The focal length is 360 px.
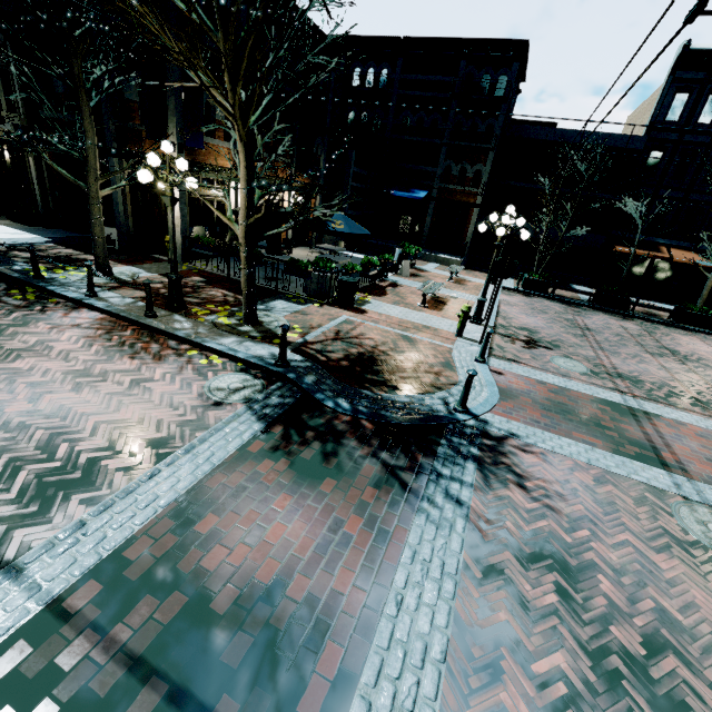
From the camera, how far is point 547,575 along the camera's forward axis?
3889 mm

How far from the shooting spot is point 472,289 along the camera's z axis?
57.0ft

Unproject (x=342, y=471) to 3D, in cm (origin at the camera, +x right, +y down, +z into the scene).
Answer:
(-19, 157, 485)

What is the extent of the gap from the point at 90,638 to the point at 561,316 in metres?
17.4

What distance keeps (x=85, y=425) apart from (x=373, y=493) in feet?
13.3

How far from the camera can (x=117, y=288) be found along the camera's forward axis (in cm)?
975

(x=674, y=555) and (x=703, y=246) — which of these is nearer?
(x=674, y=555)

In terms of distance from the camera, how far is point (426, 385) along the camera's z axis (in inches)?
297

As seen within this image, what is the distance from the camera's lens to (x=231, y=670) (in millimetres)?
2725

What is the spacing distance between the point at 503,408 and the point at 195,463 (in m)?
5.66

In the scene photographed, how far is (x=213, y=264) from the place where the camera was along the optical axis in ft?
45.5

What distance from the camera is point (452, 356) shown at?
9.00 meters

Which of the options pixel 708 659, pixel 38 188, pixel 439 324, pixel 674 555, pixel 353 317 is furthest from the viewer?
pixel 38 188

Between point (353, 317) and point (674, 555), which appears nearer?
point (674, 555)

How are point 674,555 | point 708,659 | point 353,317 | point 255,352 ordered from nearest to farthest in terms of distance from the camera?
point 708,659
point 674,555
point 255,352
point 353,317

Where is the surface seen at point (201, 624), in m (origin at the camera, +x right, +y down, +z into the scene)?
(-1.28, 2.24, 2.97)

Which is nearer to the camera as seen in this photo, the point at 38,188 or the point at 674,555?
the point at 674,555

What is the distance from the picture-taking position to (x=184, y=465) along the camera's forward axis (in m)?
4.51

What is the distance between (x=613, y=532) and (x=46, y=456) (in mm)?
7176

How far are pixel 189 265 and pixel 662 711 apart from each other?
14817 millimetres

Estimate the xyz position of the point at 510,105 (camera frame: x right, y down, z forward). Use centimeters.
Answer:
(1018, -1658, 2353)

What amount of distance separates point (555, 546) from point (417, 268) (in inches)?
701

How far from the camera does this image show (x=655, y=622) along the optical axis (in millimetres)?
3598
